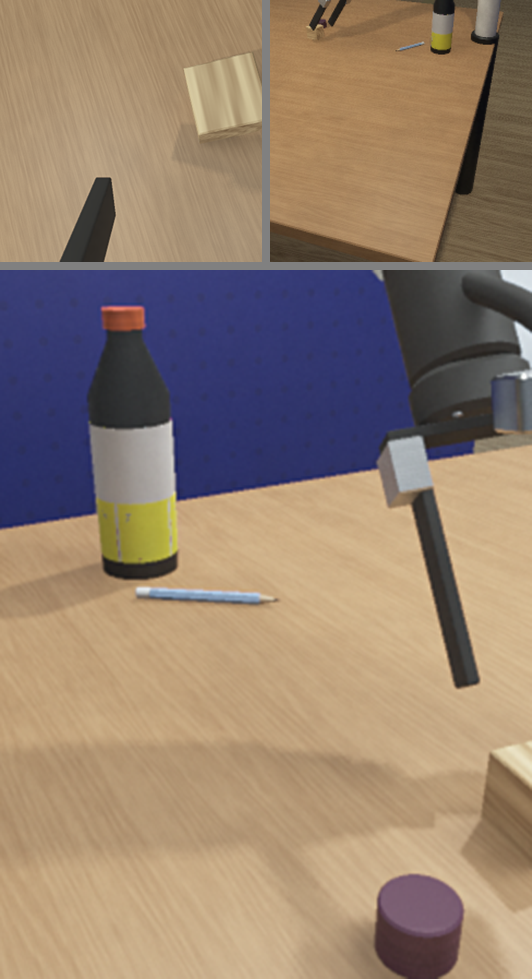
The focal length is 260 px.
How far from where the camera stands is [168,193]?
0.168m

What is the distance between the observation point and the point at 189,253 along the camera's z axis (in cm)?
15.9

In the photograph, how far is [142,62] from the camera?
19.0cm

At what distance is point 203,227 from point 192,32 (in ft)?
0.437

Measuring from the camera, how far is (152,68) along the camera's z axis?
0.187 meters

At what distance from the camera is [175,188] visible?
0.551ft

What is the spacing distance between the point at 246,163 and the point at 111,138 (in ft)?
0.302

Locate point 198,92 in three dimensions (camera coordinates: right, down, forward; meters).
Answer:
(0.036, -0.020, 0.136)

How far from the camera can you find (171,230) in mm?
164

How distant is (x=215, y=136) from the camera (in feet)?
0.484

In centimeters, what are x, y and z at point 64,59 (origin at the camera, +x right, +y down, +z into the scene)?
(-4.9, -5.4, 20.7)

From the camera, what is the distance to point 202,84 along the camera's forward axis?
136 mm

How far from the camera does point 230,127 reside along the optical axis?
129mm

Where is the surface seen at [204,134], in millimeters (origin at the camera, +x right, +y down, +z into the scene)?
(39, 2, 136)
